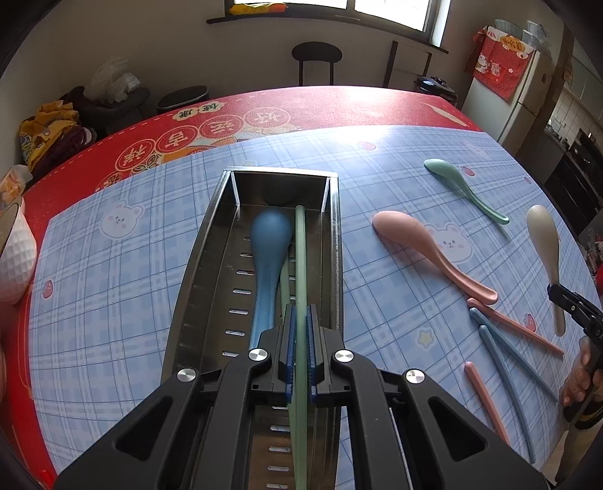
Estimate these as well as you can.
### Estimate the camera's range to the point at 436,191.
24.8 centimeters

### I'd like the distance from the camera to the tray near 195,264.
13.4 centimeters

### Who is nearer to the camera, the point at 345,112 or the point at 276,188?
the point at 276,188

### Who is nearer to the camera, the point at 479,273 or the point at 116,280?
the point at 116,280

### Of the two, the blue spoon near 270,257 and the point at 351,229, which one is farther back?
the point at 351,229

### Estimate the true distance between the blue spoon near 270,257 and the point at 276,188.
6.4 centimeters

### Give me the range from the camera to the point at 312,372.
7.6 centimeters

